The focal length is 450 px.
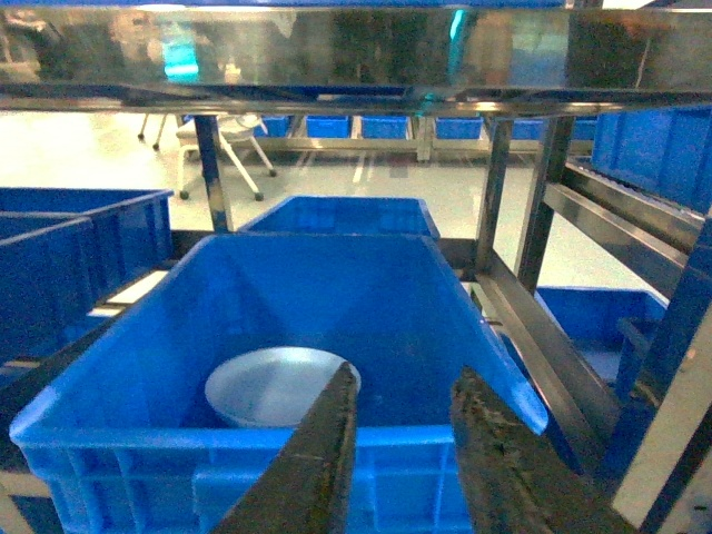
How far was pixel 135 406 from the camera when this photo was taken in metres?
0.389

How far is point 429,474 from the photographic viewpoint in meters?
0.266

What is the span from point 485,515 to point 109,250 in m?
0.975

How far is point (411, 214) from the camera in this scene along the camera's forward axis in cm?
111.7

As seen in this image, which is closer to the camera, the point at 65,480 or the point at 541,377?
the point at 65,480

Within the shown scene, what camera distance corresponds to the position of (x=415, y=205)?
1.111 metres

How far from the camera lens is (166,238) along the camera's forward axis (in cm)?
115.0

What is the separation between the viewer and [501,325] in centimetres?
90.0

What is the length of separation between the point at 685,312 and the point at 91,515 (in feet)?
1.393

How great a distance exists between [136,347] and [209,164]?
74.6 centimetres

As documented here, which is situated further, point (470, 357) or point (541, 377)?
point (541, 377)

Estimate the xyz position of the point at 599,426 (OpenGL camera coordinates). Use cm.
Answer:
(28.3, -18.2, -53.4)

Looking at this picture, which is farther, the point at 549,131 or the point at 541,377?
the point at 549,131

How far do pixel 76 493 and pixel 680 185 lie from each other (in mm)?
908

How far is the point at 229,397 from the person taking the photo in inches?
21.59

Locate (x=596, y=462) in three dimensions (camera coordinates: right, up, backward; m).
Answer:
(0.261, -0.209, -0.497)

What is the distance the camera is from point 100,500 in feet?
0.903

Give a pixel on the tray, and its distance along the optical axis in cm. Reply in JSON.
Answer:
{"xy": [273, 384], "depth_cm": 58.7}
